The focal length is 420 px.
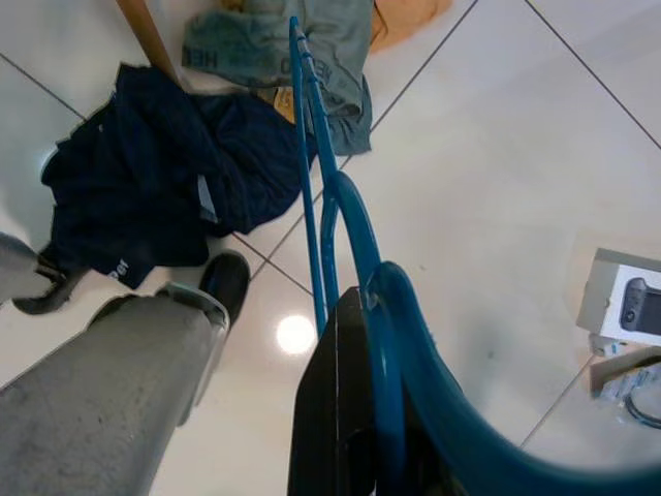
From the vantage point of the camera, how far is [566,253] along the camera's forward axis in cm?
72.8

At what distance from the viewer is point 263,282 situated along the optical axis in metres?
0.65

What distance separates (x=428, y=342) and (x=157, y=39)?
0.62 m

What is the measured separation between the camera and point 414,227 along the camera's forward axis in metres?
0.68

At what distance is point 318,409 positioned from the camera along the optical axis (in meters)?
0.07

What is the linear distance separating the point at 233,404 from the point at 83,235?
0.34m

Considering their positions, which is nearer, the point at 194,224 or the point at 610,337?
the point at 194,224

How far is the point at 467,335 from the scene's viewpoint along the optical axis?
0.72 m

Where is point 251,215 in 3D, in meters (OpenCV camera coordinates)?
(-0.111, -0.036, 0.607)

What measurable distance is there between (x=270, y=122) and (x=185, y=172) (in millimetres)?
137

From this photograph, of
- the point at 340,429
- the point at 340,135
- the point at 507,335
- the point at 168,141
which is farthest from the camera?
the point at 507,335

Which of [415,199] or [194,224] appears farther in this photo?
[415,199]

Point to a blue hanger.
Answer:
(309, 155)

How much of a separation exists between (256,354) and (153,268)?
209mm

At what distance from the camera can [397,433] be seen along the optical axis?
64 mm

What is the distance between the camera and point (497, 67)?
2.173ft

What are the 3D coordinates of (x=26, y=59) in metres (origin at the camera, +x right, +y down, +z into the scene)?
(-0.408, -0.245, 0.568)

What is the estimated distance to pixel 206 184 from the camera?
560mm
